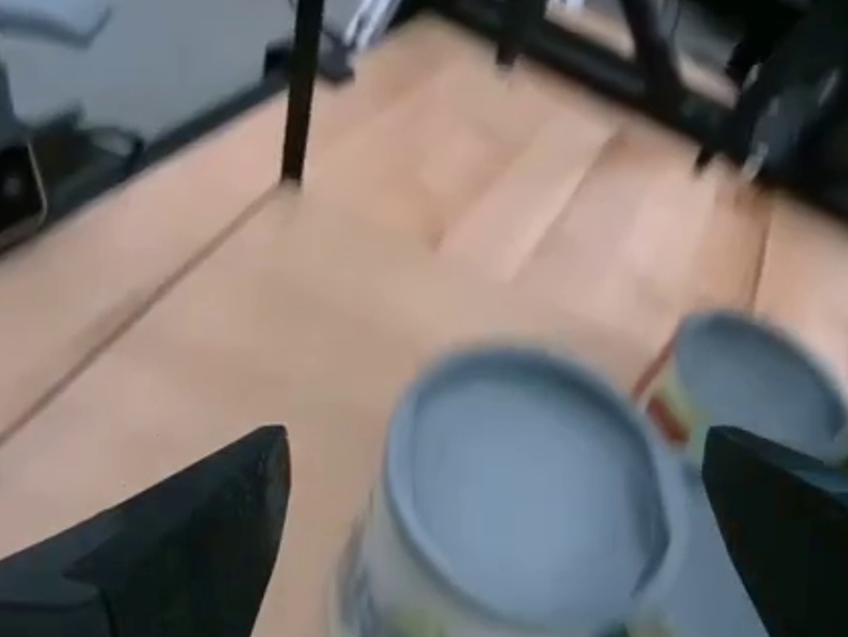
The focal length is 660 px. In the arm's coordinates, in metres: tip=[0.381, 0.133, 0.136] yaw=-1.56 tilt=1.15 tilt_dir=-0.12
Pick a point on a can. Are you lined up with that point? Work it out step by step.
Can: pixel (516, 544)
Where the gripper would land if lowered vertically: (458, 531)
Offset right in the image ~ 0.012 m
Offset up in the image ~ -0.001 m
Image right, in the arm's axes = (cos(yaw), sin(yaw)) = (cos(-1.56), sin(-1.56)) = (0.011, -1.000)
Image up, in the arm's axes = (-sin(yaw), cos(yaw)) = (1.000, 0.011)
Move = offset right * image right + offset up * image up = 0.012 * (0.011, -1.000) + (-0.001) * (1.000, 0.011) = (-0.001, -0.012) m
Target = tip + move = (0.381, 0.133) + (-0.001, -0.012) = (0.380, 0.121) m
Distance to move = sqrt((-0.001)**2 + (-0.012)**2) = 0.012 m
Lined up (within 0.02 m)? 0.012 < 0.02, so yes
